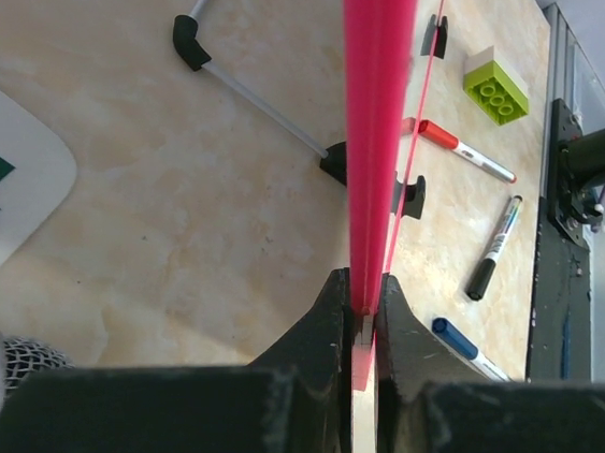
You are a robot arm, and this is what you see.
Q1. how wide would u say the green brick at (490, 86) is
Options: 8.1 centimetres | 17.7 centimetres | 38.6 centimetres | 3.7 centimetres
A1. 3.7 centimetres

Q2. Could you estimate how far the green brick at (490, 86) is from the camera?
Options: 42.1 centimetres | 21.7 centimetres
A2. 42.1 centimetres

